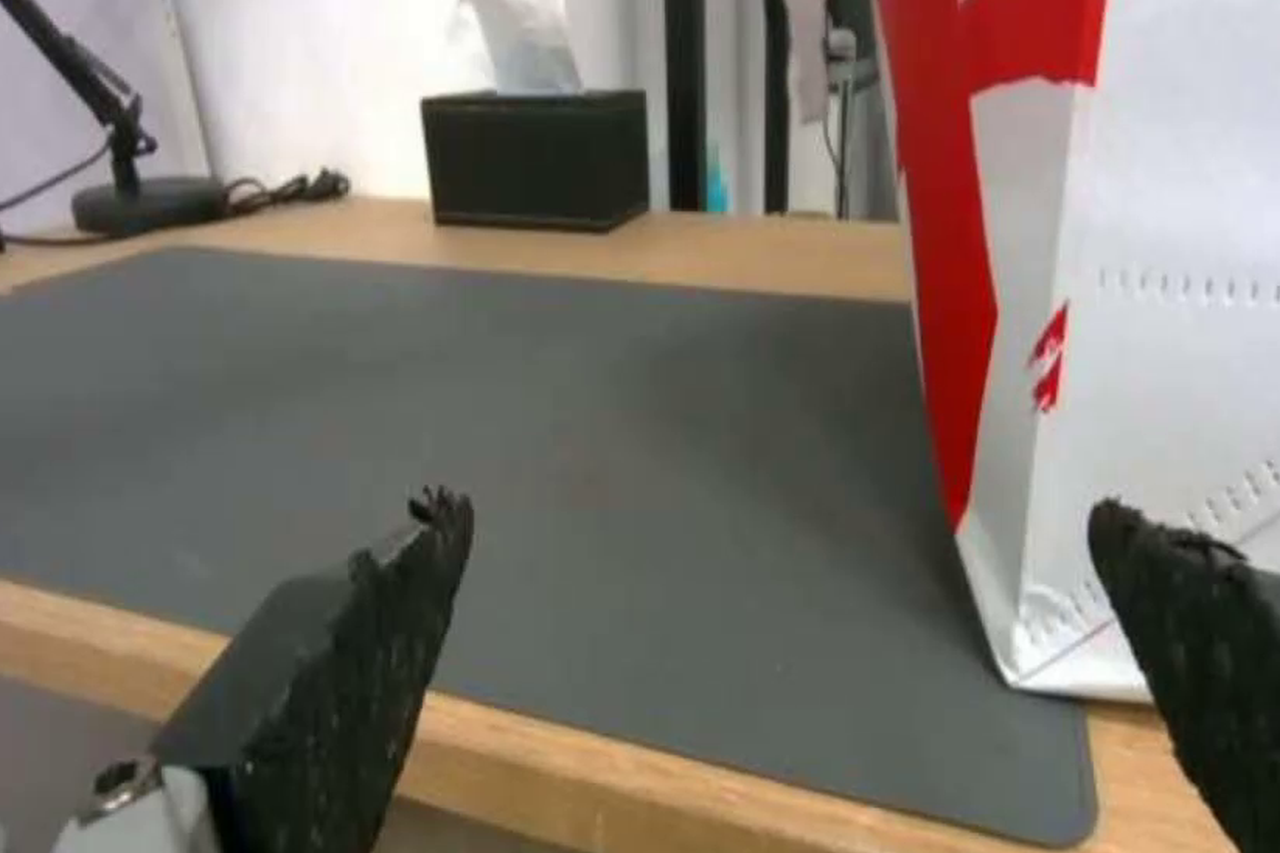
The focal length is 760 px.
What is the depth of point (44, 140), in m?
1.003
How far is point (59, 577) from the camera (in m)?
0.307
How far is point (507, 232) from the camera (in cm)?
78.0
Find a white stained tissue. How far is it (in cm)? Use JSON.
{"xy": [516, 11], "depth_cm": 72.6}
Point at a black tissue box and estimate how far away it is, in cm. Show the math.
Pixel: (558, 162)
Edges: (428, 162), (647, 160)
Span in the image = sqrt((647 - 428)^2 + (162 - 160)^2) = 219 px
Actual span: about 22.9 cm
Depth = focal length * actual span / span in the image = 760 * 22.9 / 219 = 79.5 cm
